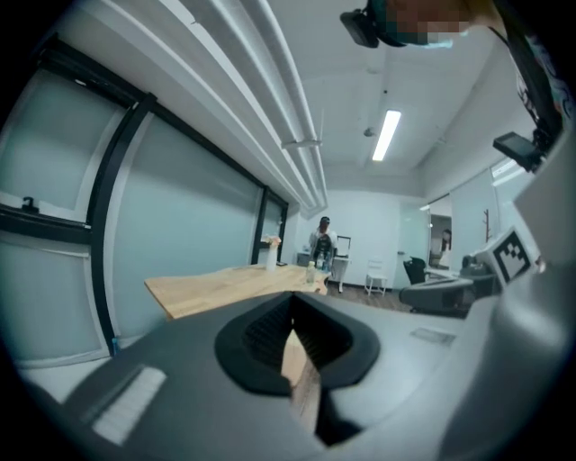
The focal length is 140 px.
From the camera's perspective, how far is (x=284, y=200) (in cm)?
274.3

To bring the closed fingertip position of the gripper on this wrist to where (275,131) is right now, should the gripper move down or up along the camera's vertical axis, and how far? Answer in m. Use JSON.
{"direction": "up", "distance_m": 0.950}

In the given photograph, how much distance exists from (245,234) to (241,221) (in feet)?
0.680

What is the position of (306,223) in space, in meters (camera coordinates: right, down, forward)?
(0.503, -0.082, 3.887)

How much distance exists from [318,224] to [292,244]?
51.06 inches

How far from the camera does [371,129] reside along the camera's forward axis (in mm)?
1900

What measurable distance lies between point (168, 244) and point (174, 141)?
81.1 centimetres

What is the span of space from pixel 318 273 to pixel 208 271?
1151 millimetres

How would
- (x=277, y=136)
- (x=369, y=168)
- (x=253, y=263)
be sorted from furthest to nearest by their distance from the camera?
(x=369, y=168) > (x=253, y=263) > (x=277, y=136)

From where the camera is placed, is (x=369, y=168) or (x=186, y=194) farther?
(x=369, y=168)

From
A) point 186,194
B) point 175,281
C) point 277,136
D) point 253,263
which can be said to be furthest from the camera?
point 253,263

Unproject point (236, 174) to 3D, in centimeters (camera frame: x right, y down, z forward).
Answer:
(-62.6, -62.2, 149.3)

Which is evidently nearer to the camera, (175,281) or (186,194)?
(175,281)

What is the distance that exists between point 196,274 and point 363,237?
11.732ft

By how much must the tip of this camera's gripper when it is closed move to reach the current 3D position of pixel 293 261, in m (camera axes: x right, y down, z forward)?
(0.099, 0.722, 2.832)

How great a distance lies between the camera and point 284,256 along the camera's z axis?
283.5cm

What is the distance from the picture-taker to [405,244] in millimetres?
2858

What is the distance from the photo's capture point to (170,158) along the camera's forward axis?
778 mm

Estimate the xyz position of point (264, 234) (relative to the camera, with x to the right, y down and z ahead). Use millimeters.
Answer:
(-424, 136, 2286)

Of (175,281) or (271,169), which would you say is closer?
(175,281)

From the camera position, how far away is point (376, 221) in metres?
3.247

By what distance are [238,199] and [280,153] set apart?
2.476 ft

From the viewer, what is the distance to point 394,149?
2633 mm

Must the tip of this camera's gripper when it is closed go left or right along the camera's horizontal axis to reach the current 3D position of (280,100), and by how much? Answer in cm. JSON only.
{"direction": "left", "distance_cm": 7.4}

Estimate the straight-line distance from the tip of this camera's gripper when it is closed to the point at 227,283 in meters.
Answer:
0.799

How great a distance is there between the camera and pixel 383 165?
133.11 inches

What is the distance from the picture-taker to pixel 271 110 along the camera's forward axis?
878 millimetres
